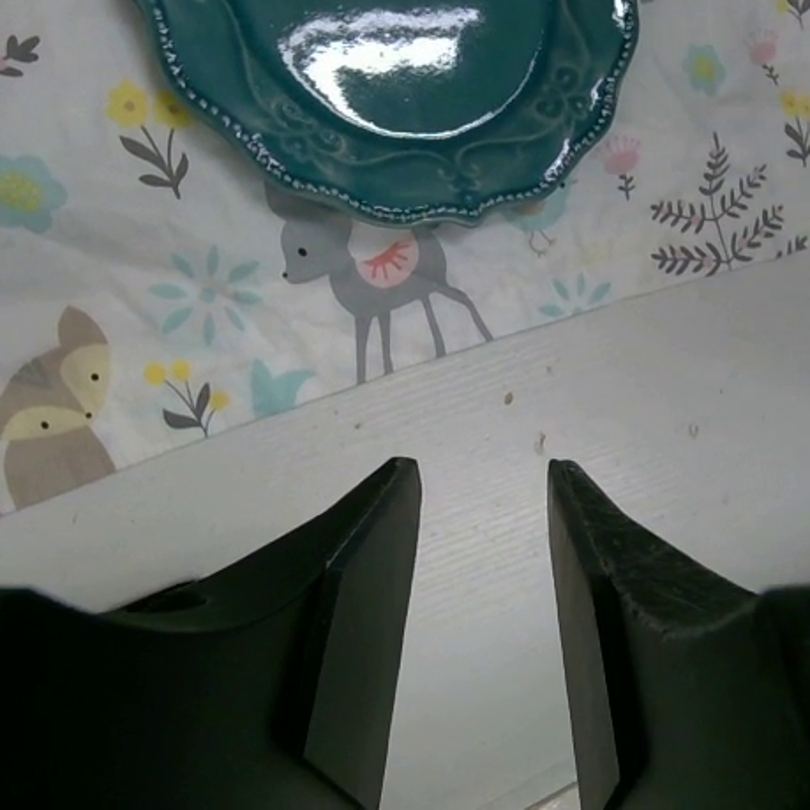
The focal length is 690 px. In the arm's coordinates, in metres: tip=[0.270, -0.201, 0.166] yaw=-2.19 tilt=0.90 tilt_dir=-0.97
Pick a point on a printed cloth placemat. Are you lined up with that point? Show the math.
Printed cloth placemat: pixel (135, 307)
Where the gripper would land if lowered vertically: (350, 413)
Offset right in the image ≈ -0.080 m
Offset up in the image ≈ 0.044 m
Image right, in the arm's axes = (cos(yaw), sin(yaw)) = (cos(-2.19), sin(-2.19)) = (-0.580, -0.814)
Image up, in the arm's axes = (-sin(yaw), cos(yaw)) = (0.814, -0.580)
Move = offset right * image right + offset up * image up = -0.080 * (-0.580, -0.814) + 0.044 * (0.814, -0.580) = (0.082, 0.040) m
New position = tip + move = (0.270, -0.201) + (0.082, 0.040) = (0.352, -0.161) m
Distance to move = sqrt(0.082^2 + 0.040^2) = 0.091 m
Lined up (within 0.02 m)? 0.091 >= 0.02, so no
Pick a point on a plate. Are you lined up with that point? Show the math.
Plate: pixel (408, 94)
Where the gripper would land if lowered vertically: (350, 413)
Offset right in the image ≈ 0.024 m
Offset up in the image ≈ 0.131 m
Image right, in the arm's axes = (cos(yaw), sin(yaw)) = (cos(-2.19), sin(-2.19)) = (-0.580, -0.814)
Image up, in the arm's axes = (-sin(yaw), cos(yaw)) = (0.814, -0.580)
Move = offset right * image right + offset up * image up = 0.024 * (-0.580, -0.814) + 0.131 * (0.814, -0.580) = (0.093, -0.096) m
New position = tip + move = (0.270, -0.201) + (0.093, -0.096) = (0.363, -0.297) m
Distance to move = sqrt(0.093^2 + (-0.096)^2) = 0.134 m
Lined up (within 0.02 m)? 0.134 >= 0.02, so no
